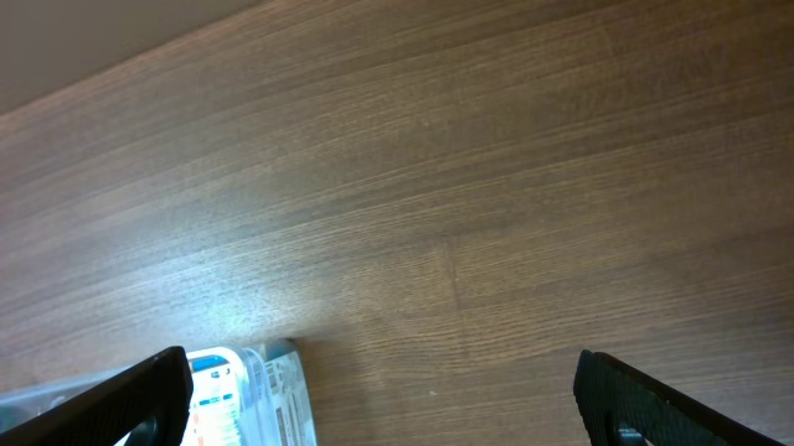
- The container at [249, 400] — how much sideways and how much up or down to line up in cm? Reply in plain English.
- I'd say 9.8 cm left and 15.2 cm down.
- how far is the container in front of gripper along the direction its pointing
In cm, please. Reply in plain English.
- 12.3 cm ahead.
